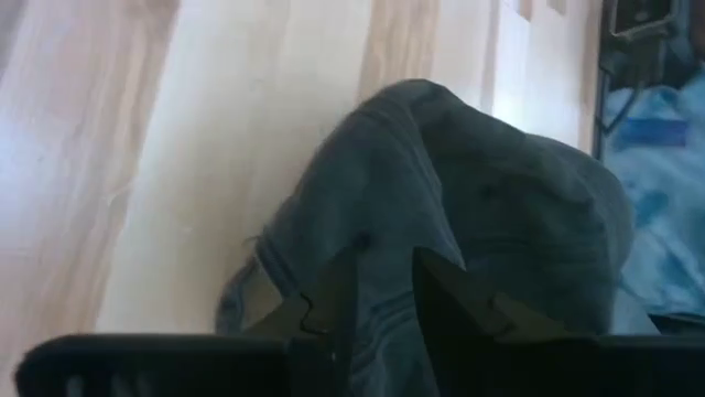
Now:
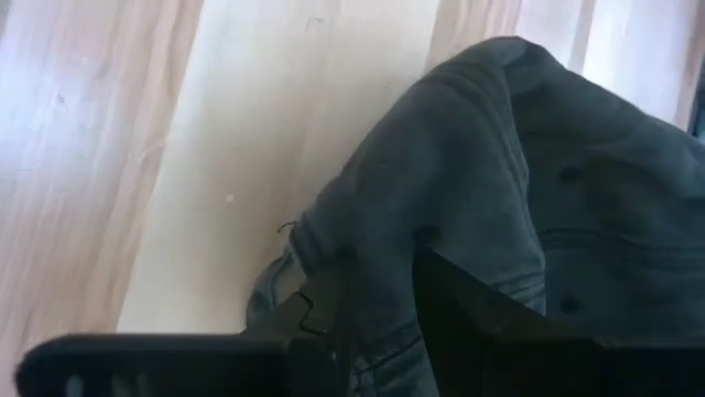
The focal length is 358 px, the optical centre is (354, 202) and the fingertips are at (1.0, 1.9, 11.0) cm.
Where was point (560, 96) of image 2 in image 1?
[459, 124]
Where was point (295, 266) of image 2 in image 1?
[261, 273]
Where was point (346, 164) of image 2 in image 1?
[295, 186]
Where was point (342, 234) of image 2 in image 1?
[295, 243]
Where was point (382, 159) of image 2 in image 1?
[322, 179]
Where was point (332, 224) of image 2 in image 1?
[287, 235]
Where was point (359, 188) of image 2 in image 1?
[306, 203]
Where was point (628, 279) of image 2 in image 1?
[539, 274]
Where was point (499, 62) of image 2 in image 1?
[406, 98]
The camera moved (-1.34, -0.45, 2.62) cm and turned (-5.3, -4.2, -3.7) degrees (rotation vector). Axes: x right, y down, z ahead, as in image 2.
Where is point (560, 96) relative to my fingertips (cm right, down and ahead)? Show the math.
In image 1: (459, 124)
Lens distortion: small
Without the rotation = (459, 124) rotated by (5.3, 4.2, 3.7) degrees = (497, 94)
Parallax in x = 497 − 560 = -63 px
Pixels from centre = 497 − 354 = 143 px
Depth = (focal length × move right − pixels from centre × move ahead) / parallax = (358 × (-1.34) − 143 × 2.62) / (-63) = (-479.72 − 374.66) / (-63) = -854.38 / (-63) = 13.6 cm
Right of the camera = (x − centre x) × depth / focal length = (560 − 354) × 13.6 / 358 = 7.8 cm
Down from the camera = (y − centre y) × depth / focal length = (96 − 202) × 13.6 / 358 = -4.0 cm
Offset = (right, down, depth) − fingertips = (7.8, -4.0, 13.6) − (1.0, 1.9, 11.0) = (6.8, -5.9, 2.6) cm
Is that point where the fingertips would close? no
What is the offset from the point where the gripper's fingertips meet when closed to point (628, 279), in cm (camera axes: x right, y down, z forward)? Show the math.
In image 1: (539, 274)
Lens distortion: small
Without the rotation = (539, 274) rotated by (5.3, 4.2, 3.7) degrees = (566, 255)
Parallax in x = 566 − 628 = -62 px
Pixels from centre = 566 − 354 = 212 px
Depth = (focal length × move right − pixels from centre × move ahead) / parallax = (358 × (-1.34) − 212 × 2.62) / (-62) = (-479.72 − 555.44) / (-62) = -1035.16 / (-62) = 16.7 cm
Right of the camera ≈ 12.9 cm
Down from the camera ≈ 3.7 cm
Offset = (right, down, depth) − fingertips = (12.9, 3.7, 16.7) − (1.0, 1.9, 11.0) = (11.9, 1.8, 5.7) cm
Is that point where the fingertips would close? no
